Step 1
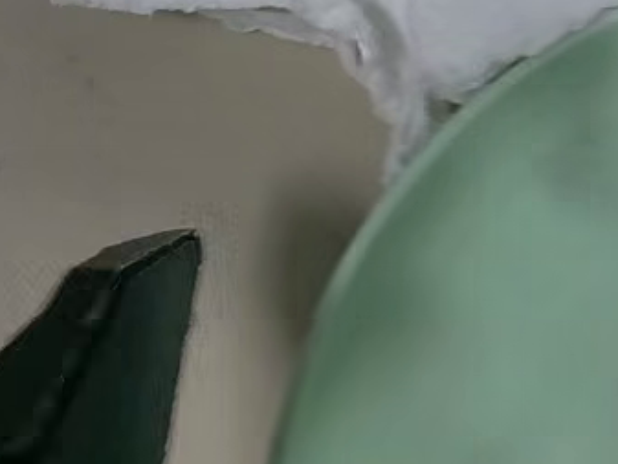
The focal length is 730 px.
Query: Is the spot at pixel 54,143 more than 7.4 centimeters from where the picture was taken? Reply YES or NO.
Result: YES
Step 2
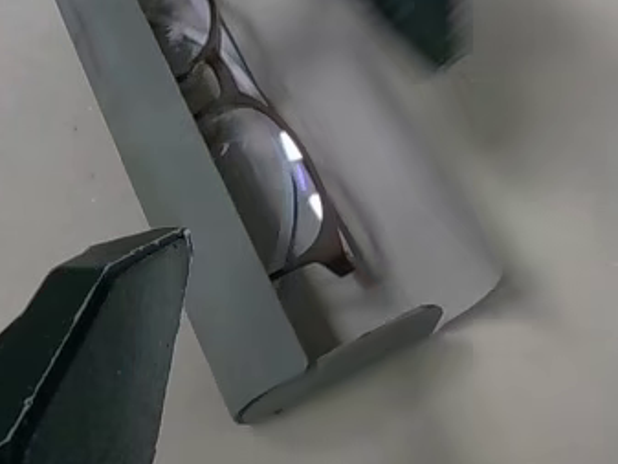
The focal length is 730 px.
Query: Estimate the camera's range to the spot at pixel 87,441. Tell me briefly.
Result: Looks like 7.3 centimeters.
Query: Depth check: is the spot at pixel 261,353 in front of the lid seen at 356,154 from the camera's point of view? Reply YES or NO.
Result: YES
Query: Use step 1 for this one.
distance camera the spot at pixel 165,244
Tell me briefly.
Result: Roughly 9.3 centimeters.
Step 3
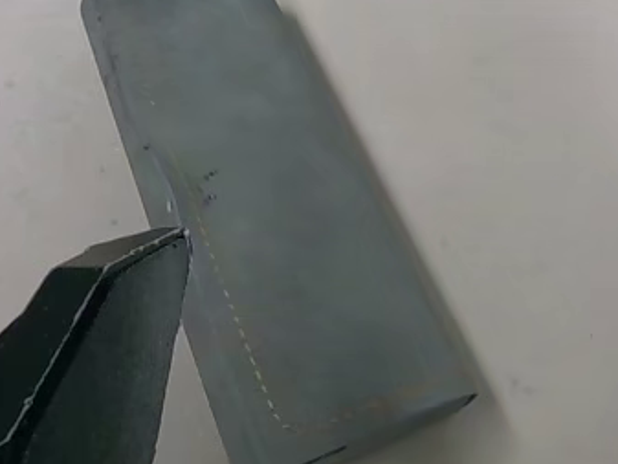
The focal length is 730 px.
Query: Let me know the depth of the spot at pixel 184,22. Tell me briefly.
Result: 21.5 centimeters from the camera.
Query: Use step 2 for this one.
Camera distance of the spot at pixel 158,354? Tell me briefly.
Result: Depth: 9.6 centimeters.
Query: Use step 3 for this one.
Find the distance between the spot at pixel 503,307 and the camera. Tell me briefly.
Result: The camera is 20.8 centimeters from the spot at pixel 503,307.
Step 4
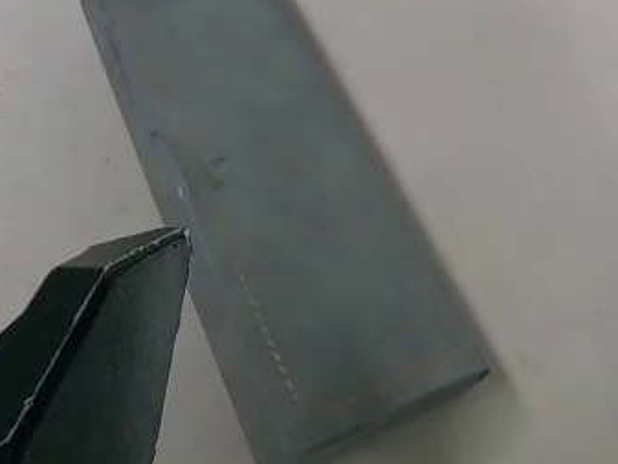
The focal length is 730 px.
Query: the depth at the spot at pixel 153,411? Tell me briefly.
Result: Its depth is about 9.3 centimeters.
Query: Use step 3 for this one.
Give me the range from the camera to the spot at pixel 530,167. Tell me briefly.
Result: Its depth is about 23.0 centimeters.
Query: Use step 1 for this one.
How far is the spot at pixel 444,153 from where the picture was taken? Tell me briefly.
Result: Around 11.9 centimeters.
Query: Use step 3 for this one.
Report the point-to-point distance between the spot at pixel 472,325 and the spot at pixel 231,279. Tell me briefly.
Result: Estimated: 7.1 centimeters.
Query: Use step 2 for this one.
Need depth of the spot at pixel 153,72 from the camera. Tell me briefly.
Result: It's about 20.4 centimeters away.
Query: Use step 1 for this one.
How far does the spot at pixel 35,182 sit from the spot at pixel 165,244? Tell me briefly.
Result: I get 5.6 centimeters.
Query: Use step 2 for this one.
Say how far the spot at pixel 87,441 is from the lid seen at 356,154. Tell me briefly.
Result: Around 16.4 centimeters, point to point.
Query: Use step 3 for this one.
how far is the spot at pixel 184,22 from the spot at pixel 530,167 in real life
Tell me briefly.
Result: Best guess: 11.8 centimeters.
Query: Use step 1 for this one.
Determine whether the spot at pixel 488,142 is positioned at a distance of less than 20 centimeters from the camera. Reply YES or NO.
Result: YES
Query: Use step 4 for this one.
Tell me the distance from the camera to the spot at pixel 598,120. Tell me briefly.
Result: Depth: 23.9 centimeters.
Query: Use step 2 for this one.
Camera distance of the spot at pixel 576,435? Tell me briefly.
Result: I'd estimate 19.6 centimeters.
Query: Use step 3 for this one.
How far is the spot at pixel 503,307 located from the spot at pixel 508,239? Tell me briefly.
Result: Around 2.2 centimeters.
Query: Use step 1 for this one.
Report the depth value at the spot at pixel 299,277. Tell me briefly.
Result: The camera is 13.1 centimeters from the spot at pixel 299,277.
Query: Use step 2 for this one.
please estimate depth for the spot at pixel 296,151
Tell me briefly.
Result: The depth is 20.1 centimeters.
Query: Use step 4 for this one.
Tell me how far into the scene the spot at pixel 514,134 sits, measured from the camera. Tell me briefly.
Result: About 23.4 centimeters from the camera.
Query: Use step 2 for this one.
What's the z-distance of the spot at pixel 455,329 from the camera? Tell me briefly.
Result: Roughly 20.6 centimeters from the viewpoint.
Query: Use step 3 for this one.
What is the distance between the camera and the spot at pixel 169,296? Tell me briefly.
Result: The depth is 10.0 centimeters.
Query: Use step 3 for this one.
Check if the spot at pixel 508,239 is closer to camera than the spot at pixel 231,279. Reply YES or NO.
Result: NO
